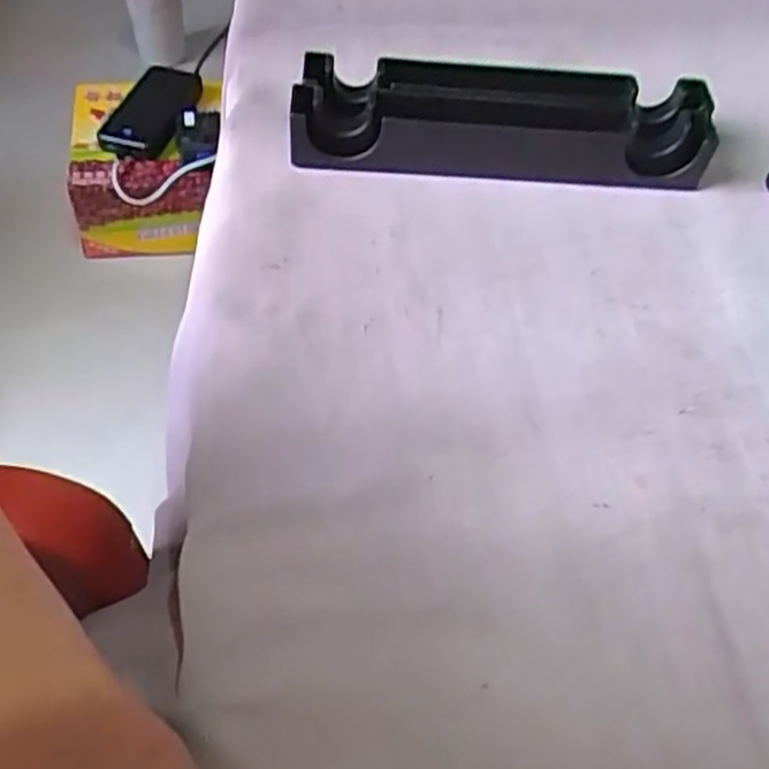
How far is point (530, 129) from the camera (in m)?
0.39
